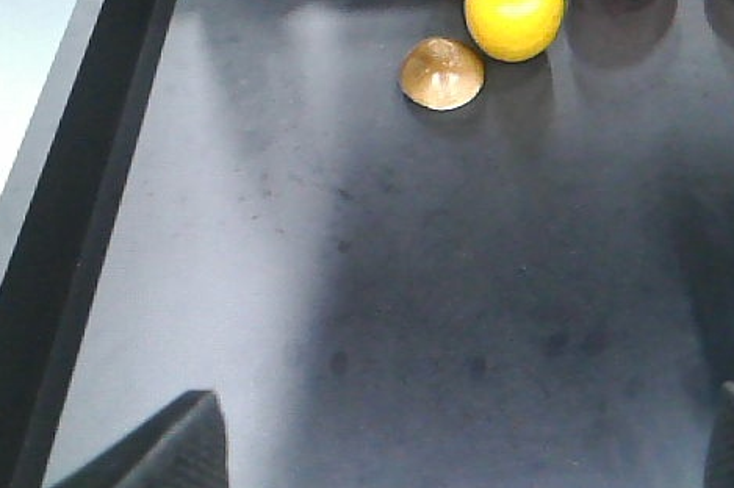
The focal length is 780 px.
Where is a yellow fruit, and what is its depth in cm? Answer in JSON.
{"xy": [514, 0], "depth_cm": 60.7}
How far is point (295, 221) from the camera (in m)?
0.57
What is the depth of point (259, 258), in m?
0.56
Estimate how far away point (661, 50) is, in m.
0.65
